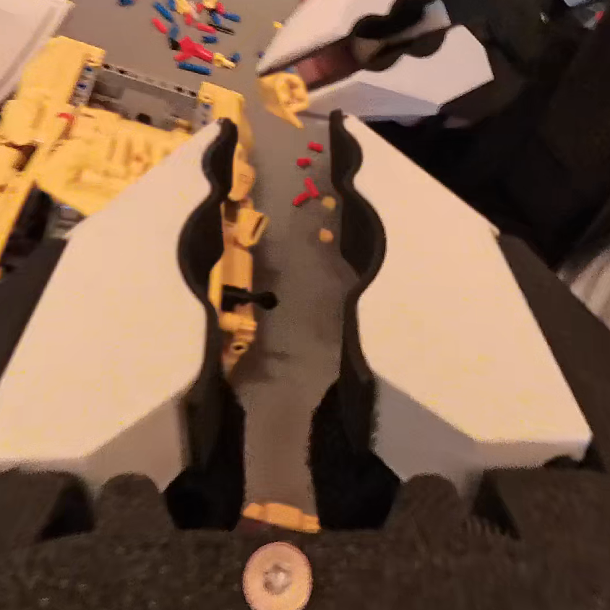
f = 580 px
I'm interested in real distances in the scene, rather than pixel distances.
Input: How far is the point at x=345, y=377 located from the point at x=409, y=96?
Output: They're about 13.7 cm apart.
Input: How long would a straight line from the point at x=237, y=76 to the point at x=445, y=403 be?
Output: approx 39.8 cm
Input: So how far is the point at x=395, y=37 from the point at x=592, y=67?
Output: Somewhere around 17.3 cm.
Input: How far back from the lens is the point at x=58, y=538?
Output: The camera is 6.3 cm from the point at x=58, y=538.
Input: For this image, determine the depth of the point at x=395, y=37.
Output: Depth: 21.1 cm.
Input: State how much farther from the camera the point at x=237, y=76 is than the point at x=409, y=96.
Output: My estimate is 22.8 cm.
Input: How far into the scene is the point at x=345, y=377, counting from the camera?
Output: I'd estimate 8.4 cm.
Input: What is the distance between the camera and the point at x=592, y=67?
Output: About 31.8 cm from the camera.
